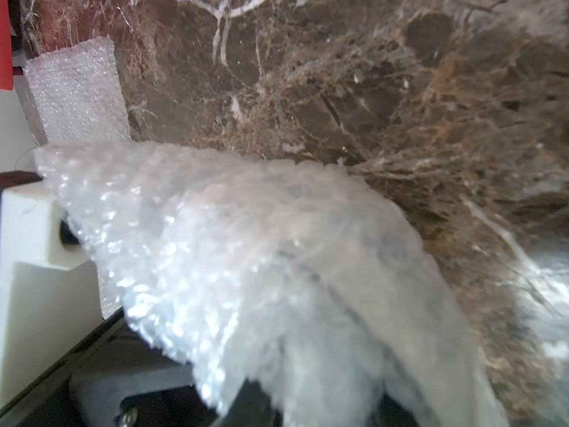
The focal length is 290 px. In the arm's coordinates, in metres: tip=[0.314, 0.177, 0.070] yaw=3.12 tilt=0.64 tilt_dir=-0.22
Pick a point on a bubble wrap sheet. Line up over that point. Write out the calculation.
Bubble wrap sheet: pixel (72, 79)
Spot straight below the gripper: (389, 262)
Offset right in the picture ≈ -0.352 m
Offset up in the picture ≈ 0.073 m
Picture right, in the arm's axes = (cos(yaw), sin(yaw)) = (cos(3.12), sin(3.12)) = (-1.000, 0.022)
Picture up, in the arm's axes = (-sin(yaw), cos(yaw)) = (-0.022, -1.000)
Move = offset right · picture right + offset up · picture up = -0.352 · (-1.000, 0.022) + 0.073 · (-0.022, -1.000) = (0.350, -0.081) m
New position = tip + move = (0.314, 0.177) + (0.350, -0.081) = (0.664, 0.096) m
Distance to move = √(0.350² + (-0.081)²) = 0.359 m
Lined up to begin with (within 0.02 m)? 0.359 ≥ 0.02, so no
